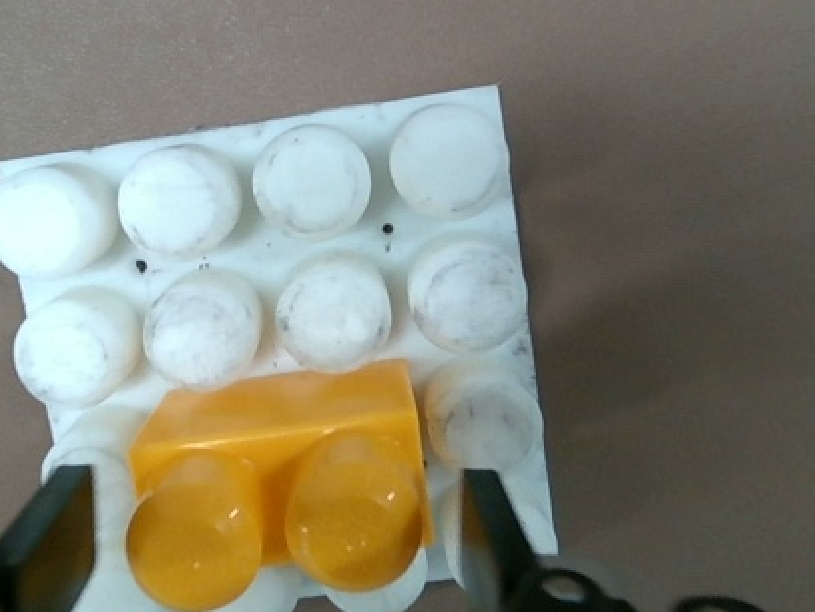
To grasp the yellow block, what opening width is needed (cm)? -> Maybe 4.0 cm.
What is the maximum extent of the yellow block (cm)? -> Around 5.7 cm, longest side.
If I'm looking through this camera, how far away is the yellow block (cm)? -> 16.0 cm or so.
